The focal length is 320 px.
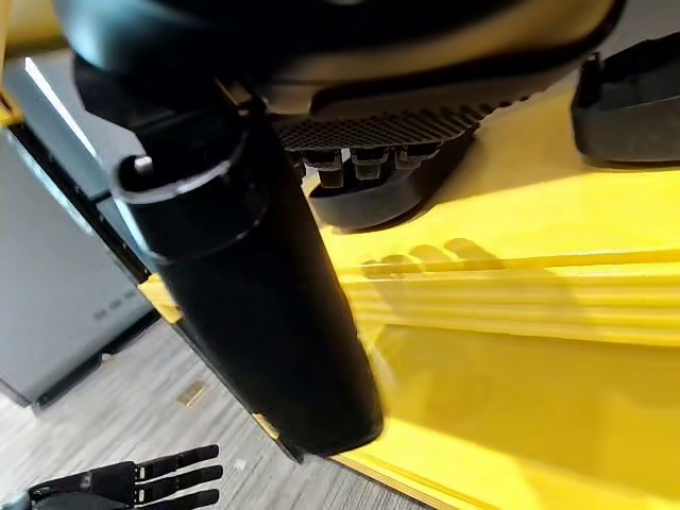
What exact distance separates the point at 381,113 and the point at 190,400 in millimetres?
1589

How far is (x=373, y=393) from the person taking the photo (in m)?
0.079

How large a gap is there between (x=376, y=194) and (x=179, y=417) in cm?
141.6

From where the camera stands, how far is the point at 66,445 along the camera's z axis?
55.05 inches

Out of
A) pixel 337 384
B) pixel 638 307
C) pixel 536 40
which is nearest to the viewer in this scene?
pixel 536 40

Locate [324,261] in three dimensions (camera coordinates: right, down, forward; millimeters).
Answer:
(-3, 0, 67)

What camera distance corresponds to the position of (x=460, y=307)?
8.04 inches

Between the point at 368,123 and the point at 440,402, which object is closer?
the point at 368,123

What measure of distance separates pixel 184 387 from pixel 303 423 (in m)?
1.666

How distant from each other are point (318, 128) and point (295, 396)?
5.7 cm

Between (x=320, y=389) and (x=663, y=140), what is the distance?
241 millimetres

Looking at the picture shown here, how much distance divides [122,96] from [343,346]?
0.188 ft

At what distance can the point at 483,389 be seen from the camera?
1.504 feet

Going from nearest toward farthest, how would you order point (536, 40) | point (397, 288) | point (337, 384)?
point (536, 40), point (337, 384), point (397, 288)

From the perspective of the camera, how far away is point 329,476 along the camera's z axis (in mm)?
808

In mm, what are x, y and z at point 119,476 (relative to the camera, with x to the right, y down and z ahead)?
(-207, 202, 301)

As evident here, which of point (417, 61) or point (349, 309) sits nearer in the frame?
point (417, 61)

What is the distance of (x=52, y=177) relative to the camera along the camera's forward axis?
535 mm

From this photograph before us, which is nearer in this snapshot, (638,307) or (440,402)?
(638,307)

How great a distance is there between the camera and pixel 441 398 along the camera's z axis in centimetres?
48.0

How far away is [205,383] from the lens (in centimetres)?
144.6

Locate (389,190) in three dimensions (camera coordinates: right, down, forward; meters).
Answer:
(0.041, -0.060, 0.265)

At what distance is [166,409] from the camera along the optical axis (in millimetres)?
1385
